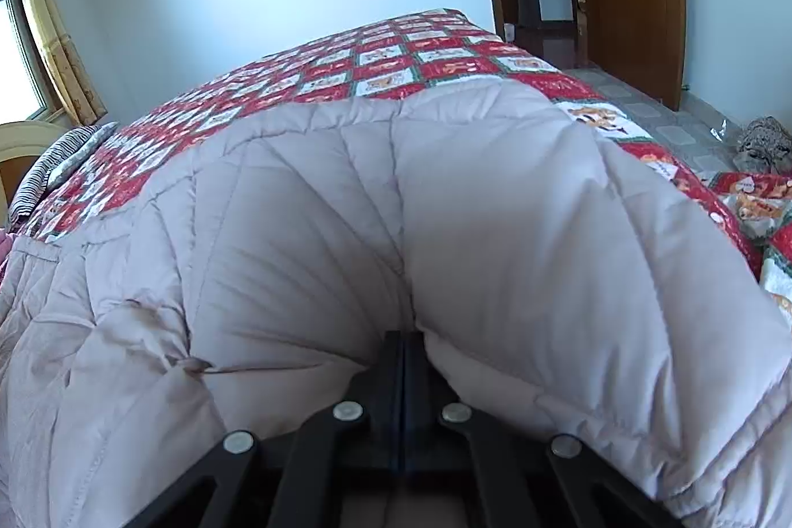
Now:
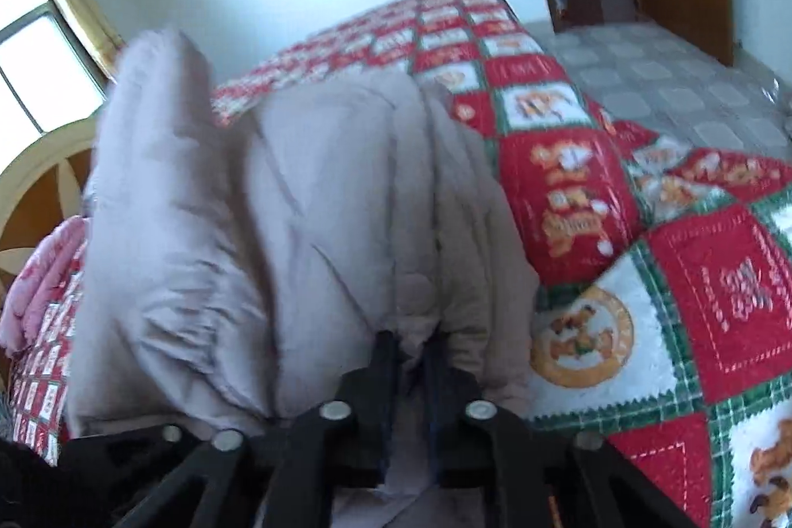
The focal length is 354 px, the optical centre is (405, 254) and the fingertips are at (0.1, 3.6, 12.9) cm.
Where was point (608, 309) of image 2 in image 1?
[785, 309]
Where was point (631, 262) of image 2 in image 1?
[776, 266]
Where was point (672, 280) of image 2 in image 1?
out of view
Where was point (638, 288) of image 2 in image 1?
out of view
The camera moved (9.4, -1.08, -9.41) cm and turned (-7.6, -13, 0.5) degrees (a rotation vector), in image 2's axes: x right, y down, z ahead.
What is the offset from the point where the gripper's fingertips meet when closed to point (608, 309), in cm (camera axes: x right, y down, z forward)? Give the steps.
Same point in image 1: (785, 309)
Lens distortion: too large to triangulate
Depth by eye: about 14.2 cm
Right of the camera: about 9.3 cm
Down from the camera: about 2.5 cm
From the fingertips = (right, down, depth) - fingertips = (9.3, 2.5, 14.2) - (0.1, 3.6, 12.9) = (9.2, -1.1, 1.3) cm
Between the fingers? no
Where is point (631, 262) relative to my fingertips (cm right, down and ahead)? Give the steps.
Same point in image 1: (776, 266)
Lens distortion: too large to triangulate
Depth by eye: about 15.1 cm
Right of the camera: about 11.3 cm
Down from the camera: about 0.4 cm
From the fingertips = (right, down, depth) - fingertips = (11.3, 0.4, 15.1) - (0.1, 3.6, 12.9) = (11.2, -3.2, 2.2) cm
Between the fingers? no
